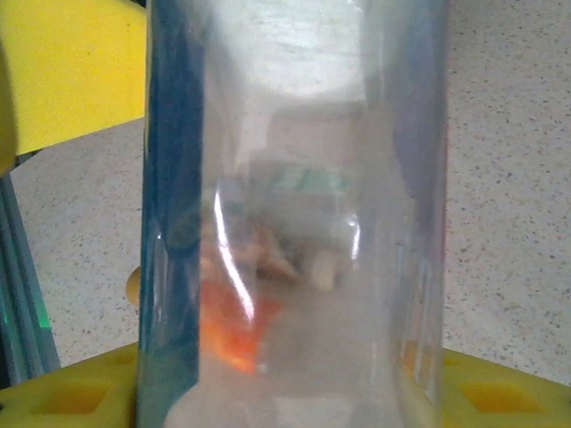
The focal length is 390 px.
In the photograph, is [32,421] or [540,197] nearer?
[32,421]

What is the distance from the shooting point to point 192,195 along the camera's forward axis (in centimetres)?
6.0

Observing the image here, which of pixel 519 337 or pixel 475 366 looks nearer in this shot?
pixel 475 366

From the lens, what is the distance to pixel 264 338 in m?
0.055

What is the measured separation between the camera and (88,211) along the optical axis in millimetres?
457

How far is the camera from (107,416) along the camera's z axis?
6.0cm

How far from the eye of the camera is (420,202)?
0.063 metres

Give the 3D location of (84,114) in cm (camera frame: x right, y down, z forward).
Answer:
(-5.6, -2.8, 10.8)

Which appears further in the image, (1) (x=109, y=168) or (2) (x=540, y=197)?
(1) (x=109, y=168)

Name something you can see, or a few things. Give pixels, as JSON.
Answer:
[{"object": "clear bottle", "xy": [296, 222]}]

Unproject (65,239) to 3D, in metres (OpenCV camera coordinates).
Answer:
(-0.253, 0.029, 0.445)

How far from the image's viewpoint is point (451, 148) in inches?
14.74

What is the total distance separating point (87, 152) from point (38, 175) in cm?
7.5

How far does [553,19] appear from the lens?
16.52 inches

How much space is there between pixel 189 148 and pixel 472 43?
0.467 m

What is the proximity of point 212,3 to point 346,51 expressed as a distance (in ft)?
0.075

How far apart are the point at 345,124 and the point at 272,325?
0.107 feet

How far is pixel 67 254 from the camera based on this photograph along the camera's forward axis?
43.3 cm
